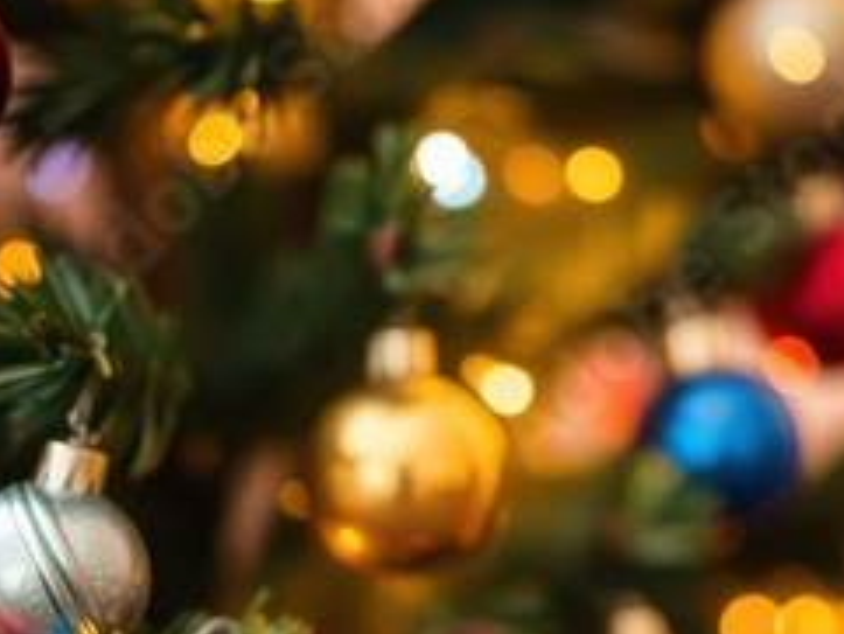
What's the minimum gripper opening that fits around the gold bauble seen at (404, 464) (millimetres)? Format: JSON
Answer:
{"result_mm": 58}
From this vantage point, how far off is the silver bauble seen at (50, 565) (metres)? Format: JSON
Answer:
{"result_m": 0.746}
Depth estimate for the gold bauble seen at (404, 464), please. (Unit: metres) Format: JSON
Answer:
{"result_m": 0.854}
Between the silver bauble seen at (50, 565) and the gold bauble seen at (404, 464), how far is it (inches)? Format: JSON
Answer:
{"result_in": 5.6}
